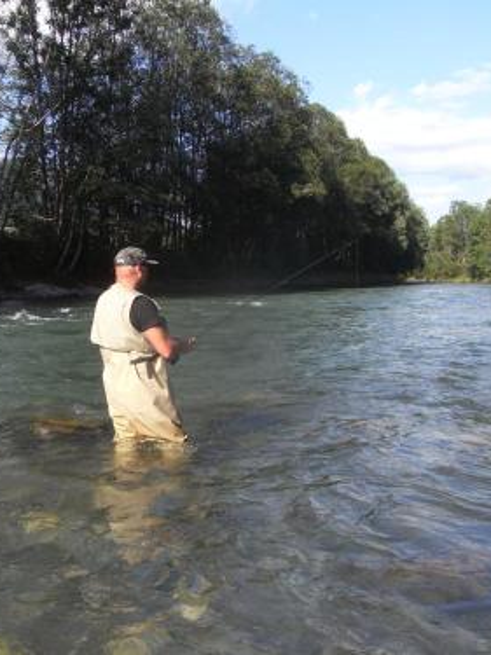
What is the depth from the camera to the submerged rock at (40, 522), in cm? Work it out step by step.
Opposite edges: (21, 522), (60, 520)
True span across the line of sight ≈ 26.6 cm
Span in the image = √((60 - 21)² + (522 - 520)²) = 39 px
Focal length ≈ 750 px
Depth = focal length × true span / span in the image = 750 × 26.6 / 39 = 511.5 cm
